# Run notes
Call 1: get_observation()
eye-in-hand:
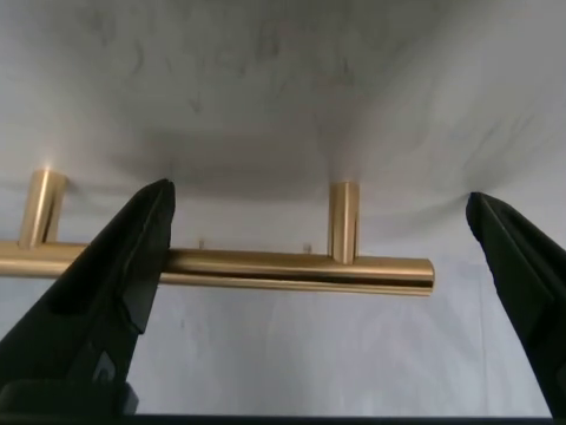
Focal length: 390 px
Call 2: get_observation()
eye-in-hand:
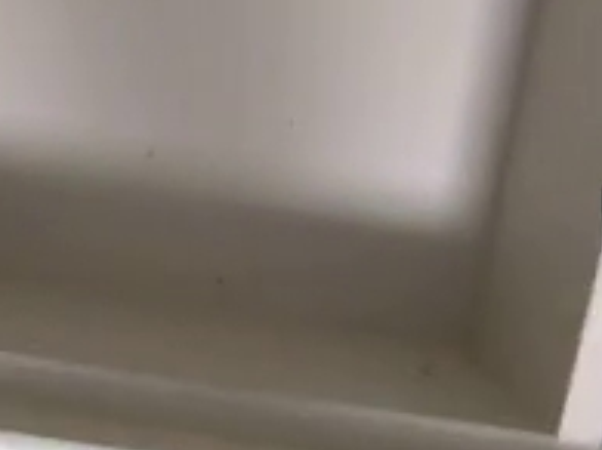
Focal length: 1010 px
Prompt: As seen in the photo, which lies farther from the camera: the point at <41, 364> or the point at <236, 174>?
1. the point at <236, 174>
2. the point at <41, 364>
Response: 1

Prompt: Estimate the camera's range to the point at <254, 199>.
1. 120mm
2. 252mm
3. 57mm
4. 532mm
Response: 4

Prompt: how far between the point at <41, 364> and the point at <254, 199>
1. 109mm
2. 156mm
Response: 2

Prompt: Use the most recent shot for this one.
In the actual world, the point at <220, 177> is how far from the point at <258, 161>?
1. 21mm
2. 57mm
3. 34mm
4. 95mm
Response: 1

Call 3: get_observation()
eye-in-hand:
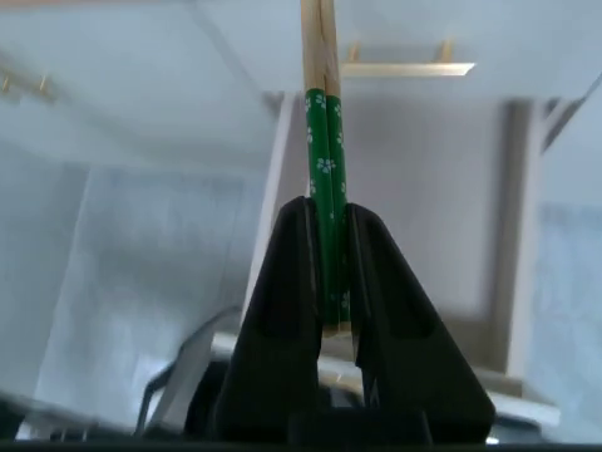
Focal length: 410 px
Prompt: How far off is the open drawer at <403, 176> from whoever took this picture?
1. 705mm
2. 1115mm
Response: 1

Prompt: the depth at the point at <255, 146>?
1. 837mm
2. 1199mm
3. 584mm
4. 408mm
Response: 1

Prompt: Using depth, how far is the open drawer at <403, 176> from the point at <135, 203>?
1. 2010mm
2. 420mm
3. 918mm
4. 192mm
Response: 3

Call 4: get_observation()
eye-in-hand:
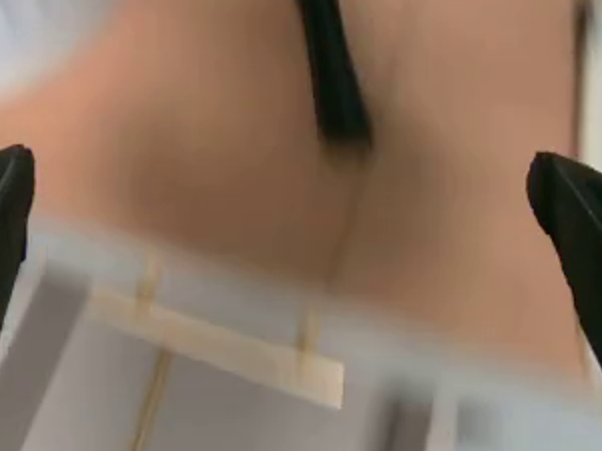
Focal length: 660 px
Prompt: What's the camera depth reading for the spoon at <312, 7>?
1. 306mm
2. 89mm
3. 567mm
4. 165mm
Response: 1

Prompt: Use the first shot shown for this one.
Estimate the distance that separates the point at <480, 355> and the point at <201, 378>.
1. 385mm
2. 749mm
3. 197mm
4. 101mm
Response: 1

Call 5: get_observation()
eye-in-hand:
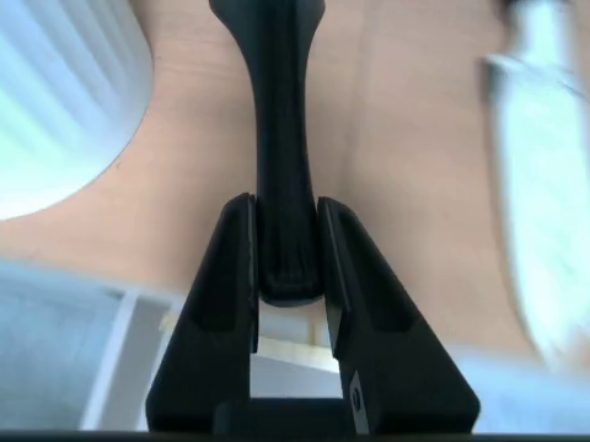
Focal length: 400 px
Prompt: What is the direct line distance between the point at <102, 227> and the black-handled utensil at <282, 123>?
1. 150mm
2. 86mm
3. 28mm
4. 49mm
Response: 1

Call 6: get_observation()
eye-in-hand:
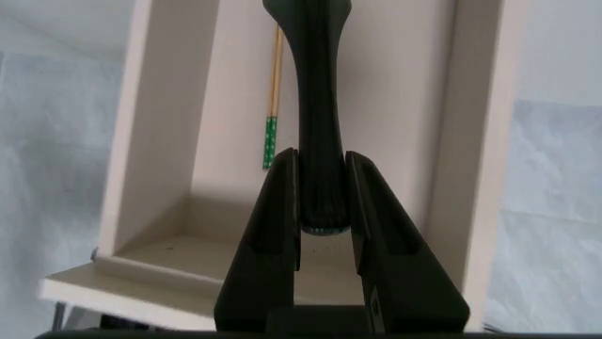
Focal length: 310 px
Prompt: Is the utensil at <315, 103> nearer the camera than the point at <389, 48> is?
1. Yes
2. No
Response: 1

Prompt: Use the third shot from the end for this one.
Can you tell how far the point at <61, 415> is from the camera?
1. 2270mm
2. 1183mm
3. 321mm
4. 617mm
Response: 4

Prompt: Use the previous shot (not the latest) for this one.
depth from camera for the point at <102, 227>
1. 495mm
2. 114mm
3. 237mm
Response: 3

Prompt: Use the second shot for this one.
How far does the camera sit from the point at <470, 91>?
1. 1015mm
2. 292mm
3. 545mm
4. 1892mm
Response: 3

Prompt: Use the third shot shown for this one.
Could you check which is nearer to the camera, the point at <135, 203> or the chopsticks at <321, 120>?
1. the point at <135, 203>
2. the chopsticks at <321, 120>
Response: 2

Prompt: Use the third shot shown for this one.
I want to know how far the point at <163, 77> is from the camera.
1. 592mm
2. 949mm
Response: 1

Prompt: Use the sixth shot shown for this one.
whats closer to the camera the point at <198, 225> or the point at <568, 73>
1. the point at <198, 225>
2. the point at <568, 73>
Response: 1

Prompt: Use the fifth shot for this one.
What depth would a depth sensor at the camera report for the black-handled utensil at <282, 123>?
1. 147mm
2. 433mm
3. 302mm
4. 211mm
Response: 1

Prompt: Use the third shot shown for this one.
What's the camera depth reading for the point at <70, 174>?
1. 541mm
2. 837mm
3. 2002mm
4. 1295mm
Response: 4

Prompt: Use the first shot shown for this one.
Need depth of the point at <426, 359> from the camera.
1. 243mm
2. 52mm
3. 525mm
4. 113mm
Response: 3

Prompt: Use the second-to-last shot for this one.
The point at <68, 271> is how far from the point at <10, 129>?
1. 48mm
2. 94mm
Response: 2

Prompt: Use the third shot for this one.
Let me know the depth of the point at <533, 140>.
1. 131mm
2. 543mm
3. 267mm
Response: 2

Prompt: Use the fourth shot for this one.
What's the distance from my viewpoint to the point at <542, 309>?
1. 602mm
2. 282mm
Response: 2

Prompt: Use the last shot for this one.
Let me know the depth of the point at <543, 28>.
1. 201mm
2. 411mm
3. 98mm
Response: 2

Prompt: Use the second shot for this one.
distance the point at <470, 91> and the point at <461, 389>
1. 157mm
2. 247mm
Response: 1

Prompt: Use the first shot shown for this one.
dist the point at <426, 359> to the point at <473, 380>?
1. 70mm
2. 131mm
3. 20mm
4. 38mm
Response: 1

